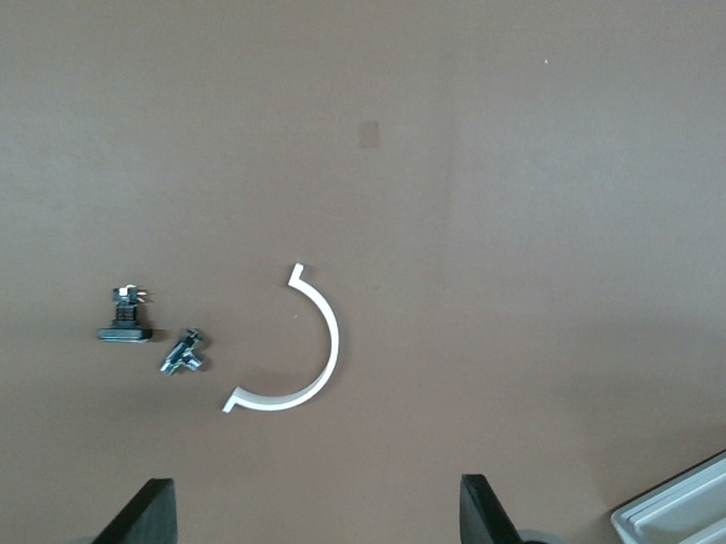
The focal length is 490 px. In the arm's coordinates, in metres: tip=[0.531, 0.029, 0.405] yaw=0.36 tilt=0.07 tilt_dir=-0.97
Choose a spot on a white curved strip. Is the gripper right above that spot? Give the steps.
White curved strip: pixel (333, 342)
Where the gripper would land: (336, 303)
Gap right in the image: about -0.004 m
Gap up in the image: about -0.045 m
Image right, in the arm's axes = (cos(yaw), sin(yaw)) = (cos(0.36), sin(0.36)) = (0.936, 0.352)
Image up, in the arm's axes = (-sin(yaw), cos(yaw)) = (-0.352, 0.936)
Move = gap right * image right + gap up * image up = -0.004 * (0.936, 0.352) + (-0.045) * (-0.352, 0.936) = (0.012, -0.044) m
New position = tip + move = (0.531, 0.029) + (0.012, -0.044) = (0.543, -0.015) m
Length of the move = sqrt(0.012^2 + (-0.044)^2) = 0.046 m
Lined up (within 0.02 m)? 0.046 >= 0.02, so no
